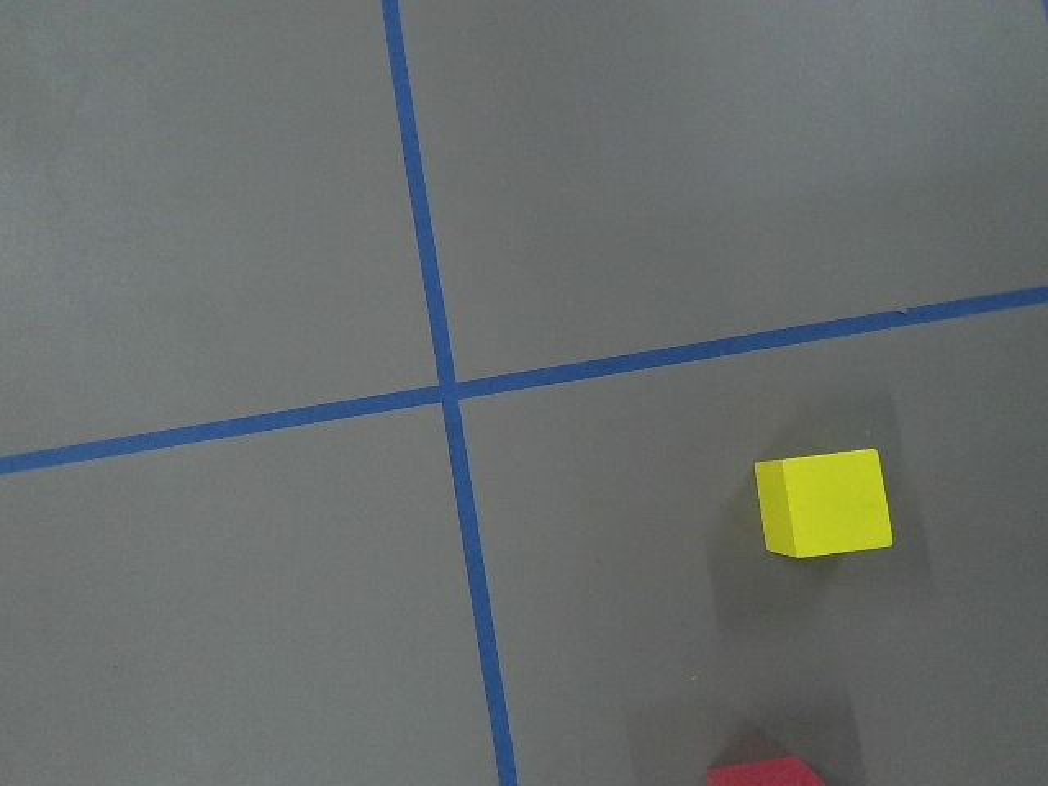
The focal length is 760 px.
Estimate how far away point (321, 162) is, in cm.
45.2
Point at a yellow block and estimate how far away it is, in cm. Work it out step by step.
Position in the image: (824, 503)
Endpoints: (762, 512), (885, 496)
Span in the image = sqrt((885 - 762)^2 + (512 - 496)^2) = 124 px
True span ≈ 6.3 cm
Distance = focal length * true span / span in the image = 760 * 6.3 / 124 = 38.6 cm
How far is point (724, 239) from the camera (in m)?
0.445
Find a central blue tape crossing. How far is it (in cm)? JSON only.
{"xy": [500, 695], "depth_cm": 42.0}
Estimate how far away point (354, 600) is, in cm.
42.6
